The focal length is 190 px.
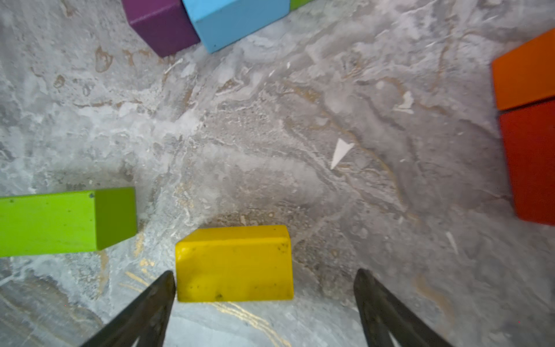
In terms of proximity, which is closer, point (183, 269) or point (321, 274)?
point (183, 269)

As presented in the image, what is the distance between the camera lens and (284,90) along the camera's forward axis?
125 mm

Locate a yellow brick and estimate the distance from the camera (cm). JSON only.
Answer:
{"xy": [233, 263], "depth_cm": 9.1}

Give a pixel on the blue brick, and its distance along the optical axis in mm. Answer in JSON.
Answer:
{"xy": [236, 21], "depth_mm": 112}

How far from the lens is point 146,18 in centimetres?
10.1

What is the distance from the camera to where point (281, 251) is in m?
0.090

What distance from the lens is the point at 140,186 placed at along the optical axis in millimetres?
127

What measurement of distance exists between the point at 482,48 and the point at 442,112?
44mm

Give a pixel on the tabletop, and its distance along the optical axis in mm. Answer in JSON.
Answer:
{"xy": [270, 135], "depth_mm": 124}

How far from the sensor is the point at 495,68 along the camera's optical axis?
117mm

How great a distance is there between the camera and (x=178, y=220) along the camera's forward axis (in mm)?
125

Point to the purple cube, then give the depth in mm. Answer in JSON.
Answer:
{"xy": [162, 27], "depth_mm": 108}

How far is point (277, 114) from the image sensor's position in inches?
4.90

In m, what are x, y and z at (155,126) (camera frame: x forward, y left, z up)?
(0.128, 0.073, 0.028)

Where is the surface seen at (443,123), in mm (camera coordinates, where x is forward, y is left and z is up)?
(119, -110, 27)

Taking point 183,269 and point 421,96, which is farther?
point 421,96

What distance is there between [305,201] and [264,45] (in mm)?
97

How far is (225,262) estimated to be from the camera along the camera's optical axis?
0.091 m

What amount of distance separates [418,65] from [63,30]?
0.237 metres

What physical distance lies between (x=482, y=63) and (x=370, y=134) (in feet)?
0.260
